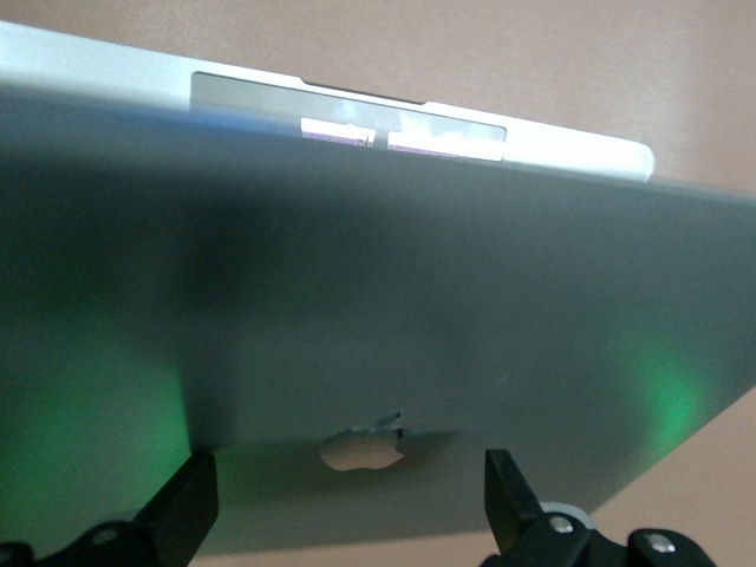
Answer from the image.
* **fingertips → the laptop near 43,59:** 17.6 centimetres.
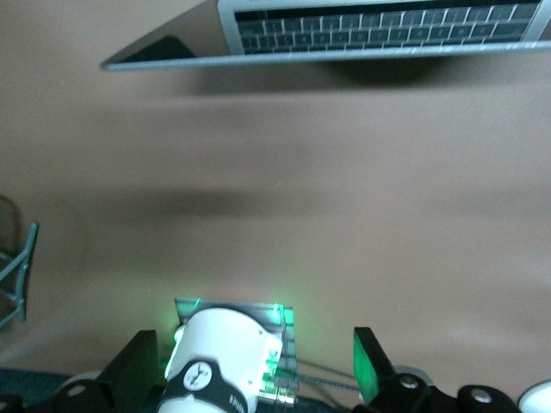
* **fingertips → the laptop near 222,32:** 29.7 centimetres.
